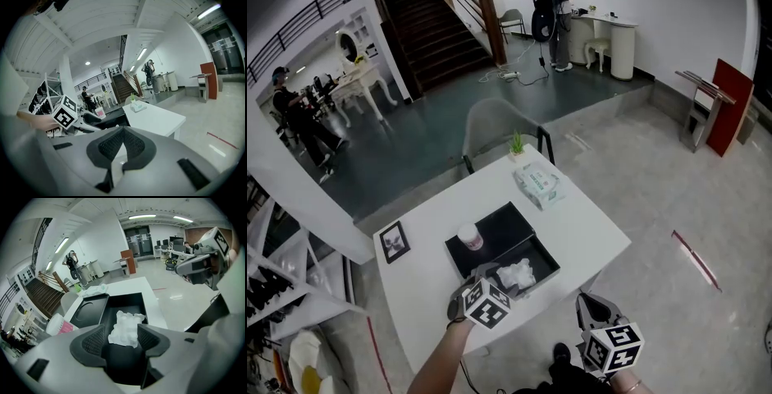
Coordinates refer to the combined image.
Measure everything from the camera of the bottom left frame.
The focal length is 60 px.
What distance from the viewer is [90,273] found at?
246.7cm

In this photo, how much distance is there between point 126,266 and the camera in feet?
6.64

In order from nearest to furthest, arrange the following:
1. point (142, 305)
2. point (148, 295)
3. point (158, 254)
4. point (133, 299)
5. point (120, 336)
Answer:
point (120, 336) < point (142, 305) < point (133, 299) < point (148, 295) < point (158, 254)

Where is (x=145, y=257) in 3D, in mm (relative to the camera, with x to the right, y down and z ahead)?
(1889, -3201, 4050)

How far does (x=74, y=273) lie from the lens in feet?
5.80

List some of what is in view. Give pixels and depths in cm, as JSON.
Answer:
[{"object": "white wad", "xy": [126, 327], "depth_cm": 14.9}]

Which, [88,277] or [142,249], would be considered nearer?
[88,277]

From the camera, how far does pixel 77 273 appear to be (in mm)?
1846

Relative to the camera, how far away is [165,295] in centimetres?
113.5

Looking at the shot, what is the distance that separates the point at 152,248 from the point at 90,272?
4.76 meters

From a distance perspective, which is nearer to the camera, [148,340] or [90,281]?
[148,340]

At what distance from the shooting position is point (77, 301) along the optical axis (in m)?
0.41

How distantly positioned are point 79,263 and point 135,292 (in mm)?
3552

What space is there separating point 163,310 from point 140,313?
3.340 feet

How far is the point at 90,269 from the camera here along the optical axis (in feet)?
8.18

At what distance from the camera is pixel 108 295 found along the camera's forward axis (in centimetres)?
21.9

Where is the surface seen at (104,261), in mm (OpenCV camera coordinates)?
(-792, -1565, 2323)

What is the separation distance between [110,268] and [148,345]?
2.88m
